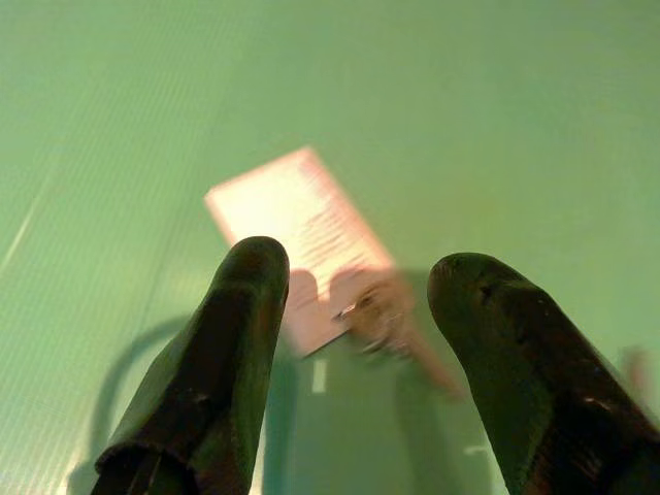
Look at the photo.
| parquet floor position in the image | can't see any parquet floor |
| white tag position in the image | (299, 232) |
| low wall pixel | not found |
